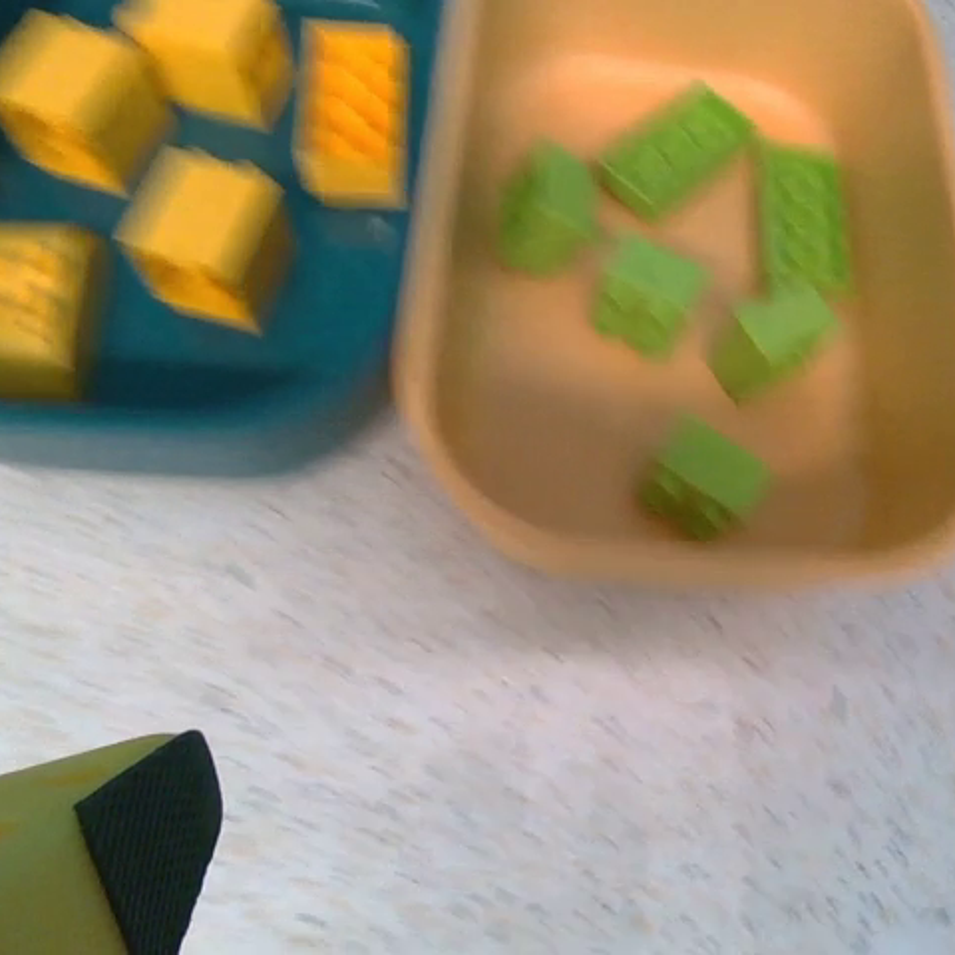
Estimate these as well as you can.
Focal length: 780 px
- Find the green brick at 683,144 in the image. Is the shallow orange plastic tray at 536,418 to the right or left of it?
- left
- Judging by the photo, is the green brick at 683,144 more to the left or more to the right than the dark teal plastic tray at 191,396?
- right
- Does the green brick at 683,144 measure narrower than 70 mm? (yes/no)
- yes
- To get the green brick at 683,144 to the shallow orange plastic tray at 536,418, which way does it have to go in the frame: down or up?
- down
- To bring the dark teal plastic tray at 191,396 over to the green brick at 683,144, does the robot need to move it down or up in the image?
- up
